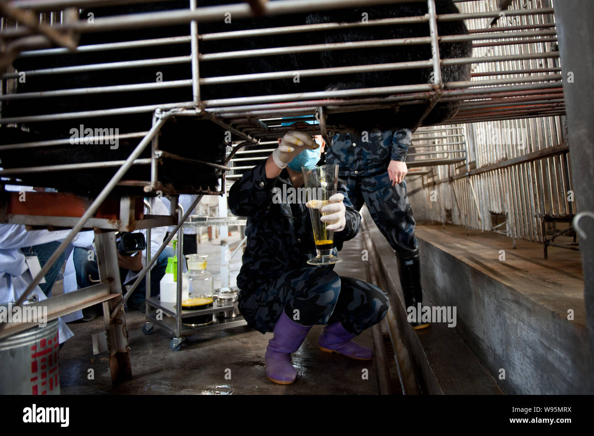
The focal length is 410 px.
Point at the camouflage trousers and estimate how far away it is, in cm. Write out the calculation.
Location: (314, 301)
Opposite edges: (237, 298), (387, 301)
Size in the image = √((387 − 237)² + (301 − 298)²) = 150 px
True size ≈ 59.0 cm
Depth = focal length × true size ÷ size in the image = 410 × 59.0 ÷ 150 = 161.3 cm
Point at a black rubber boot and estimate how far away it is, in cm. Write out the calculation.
Location: (411, 281)
Opposite edges: (406, 252), (419, 329)
Size in the image = √((419 − 406)² + (329 − 252)²) = 78 px
True size ≈ 37.3 cm
Depth = focal length × true size ÷ size in the image = 410 × 37.3 ÷ 78 = 196.1 cm
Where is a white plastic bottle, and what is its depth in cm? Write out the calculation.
Location: (168, 283)
Opposite edges: (167, 302), (171, 257)
Size in the image = √((171 − 167)² + (302 − 257)²) = 45 px
True size ≈ 24.1 cm
Depth = focal length × true size ÷ size in the image = 410 × 24.1 ÷ 45 = 219.6 cm
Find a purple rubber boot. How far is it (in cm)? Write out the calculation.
Location: (284, 349)
Opposite edges: (276, 382), (290, 318)
Size in the image = √((290 − 276)² + (382 − 318)²) = 66 px
True size ≈ 25.0 cm
Depth = focal length × true size ÷ size in the image = 410 × 25.0 ÷ 66 = 155.3 cm
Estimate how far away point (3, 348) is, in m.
1.062
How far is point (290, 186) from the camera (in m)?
1.697
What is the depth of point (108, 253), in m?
1.519
